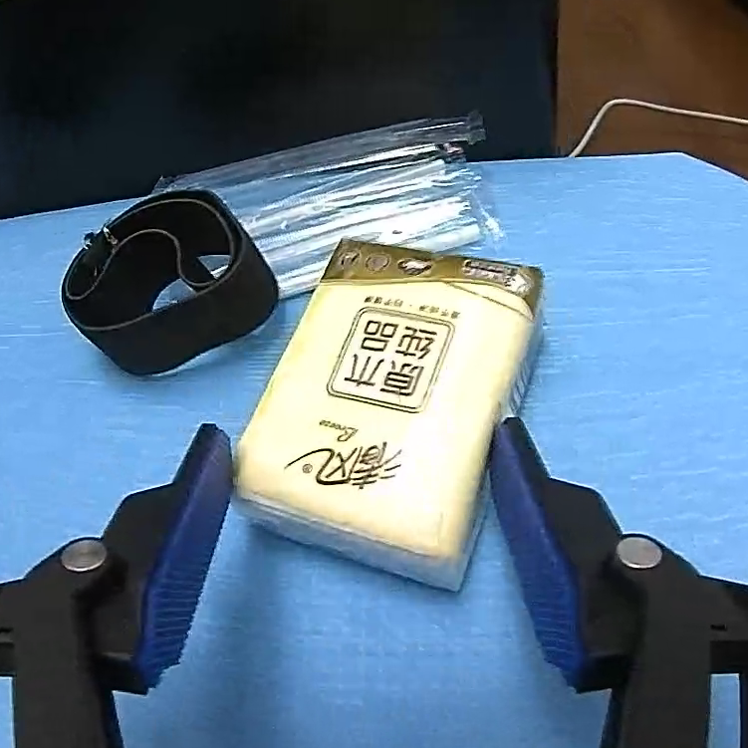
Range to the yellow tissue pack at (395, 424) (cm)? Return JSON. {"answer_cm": 11.9}
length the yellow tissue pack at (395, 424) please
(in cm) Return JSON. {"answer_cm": 7.1}
